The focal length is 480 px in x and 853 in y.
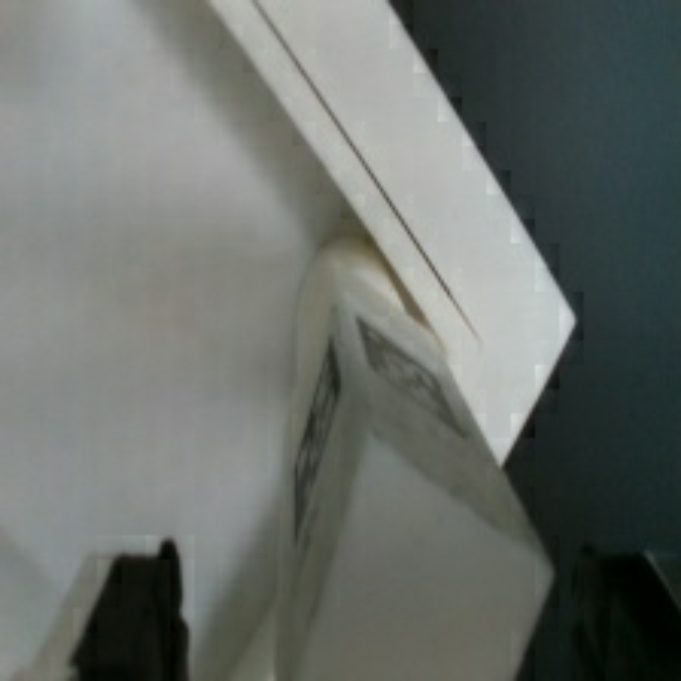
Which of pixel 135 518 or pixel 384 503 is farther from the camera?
pixel 135 518

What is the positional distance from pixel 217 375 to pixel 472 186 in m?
0.09

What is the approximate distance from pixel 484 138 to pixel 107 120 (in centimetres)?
11.5

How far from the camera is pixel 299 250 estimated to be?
0.15m

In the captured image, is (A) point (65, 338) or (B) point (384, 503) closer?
(B) point (384, 503)

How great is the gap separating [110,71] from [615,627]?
5.63 inches

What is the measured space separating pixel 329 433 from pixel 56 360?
11.1 cm

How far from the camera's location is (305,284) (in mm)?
152

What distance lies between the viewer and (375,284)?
13.4 cm

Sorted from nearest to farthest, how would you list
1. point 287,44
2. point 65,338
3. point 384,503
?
point 384,503
point 287,44
point 65,338

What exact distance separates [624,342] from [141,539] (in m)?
0.17

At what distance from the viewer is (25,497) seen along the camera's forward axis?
158 millimetres

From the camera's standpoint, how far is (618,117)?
15.8 centimetres

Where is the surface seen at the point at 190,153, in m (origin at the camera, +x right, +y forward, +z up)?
(-0.047, 0.144, 0.031)

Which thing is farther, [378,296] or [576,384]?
[576,384]

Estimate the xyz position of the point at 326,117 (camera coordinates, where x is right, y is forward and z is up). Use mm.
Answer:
(-5, 121, 31)

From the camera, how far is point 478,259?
13.3cm

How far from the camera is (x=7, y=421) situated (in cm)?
15.3

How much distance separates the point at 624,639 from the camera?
0.236ft

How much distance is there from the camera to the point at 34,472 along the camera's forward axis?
0.16m

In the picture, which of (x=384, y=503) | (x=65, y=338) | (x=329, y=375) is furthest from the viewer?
(x=65, y=338)

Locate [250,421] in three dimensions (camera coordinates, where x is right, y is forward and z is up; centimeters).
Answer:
(-3.2, 16.2, -1.6)

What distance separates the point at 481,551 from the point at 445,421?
2.2 cm
